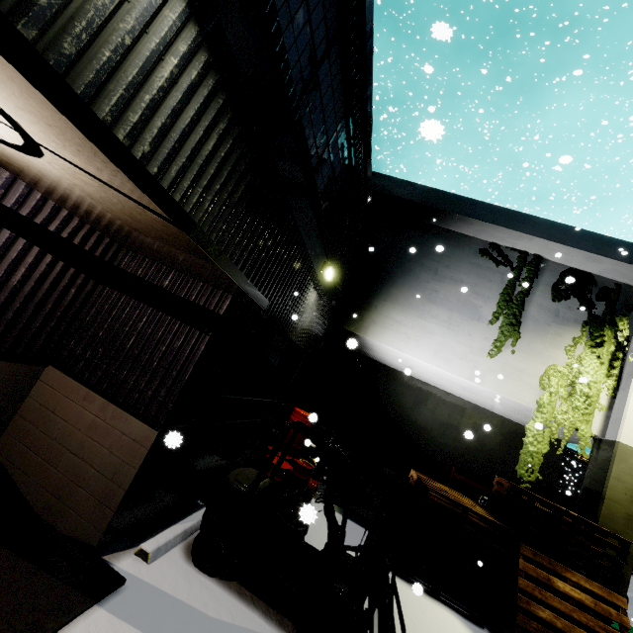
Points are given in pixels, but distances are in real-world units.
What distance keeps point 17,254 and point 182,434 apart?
2911mm

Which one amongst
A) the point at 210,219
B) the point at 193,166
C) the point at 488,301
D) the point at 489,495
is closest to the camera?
the point at 193,166

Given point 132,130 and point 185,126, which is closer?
point 132,130

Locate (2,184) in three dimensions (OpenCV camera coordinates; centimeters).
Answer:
(-320, -134, 322)

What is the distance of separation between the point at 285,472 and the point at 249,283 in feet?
10.00

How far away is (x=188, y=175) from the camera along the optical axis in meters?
2.77

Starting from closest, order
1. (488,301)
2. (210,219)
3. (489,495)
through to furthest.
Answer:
(210,219), (488,301), (489,495)

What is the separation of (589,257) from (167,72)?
40.3 ft

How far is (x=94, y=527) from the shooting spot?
3666mm

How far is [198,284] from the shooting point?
4359 mm

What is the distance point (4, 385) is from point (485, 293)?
39.4 feet

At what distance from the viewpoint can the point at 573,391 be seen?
9.58 m

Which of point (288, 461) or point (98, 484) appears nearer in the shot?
point (98, 484)

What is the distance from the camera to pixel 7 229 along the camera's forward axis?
3.40 metres

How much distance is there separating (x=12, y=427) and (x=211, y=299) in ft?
10.2

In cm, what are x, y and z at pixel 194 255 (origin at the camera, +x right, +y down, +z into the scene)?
(-112, -56, 291)

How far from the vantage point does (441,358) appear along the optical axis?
412 inches

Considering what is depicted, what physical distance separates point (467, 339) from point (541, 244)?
12.7ft

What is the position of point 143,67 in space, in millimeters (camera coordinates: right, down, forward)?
(-1144, -1649, 2098)

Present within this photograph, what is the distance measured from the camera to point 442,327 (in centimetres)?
1074

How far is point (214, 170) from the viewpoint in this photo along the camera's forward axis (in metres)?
3.03

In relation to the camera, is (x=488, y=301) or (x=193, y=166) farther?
(x=488, y=301)

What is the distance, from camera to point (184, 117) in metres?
2.52
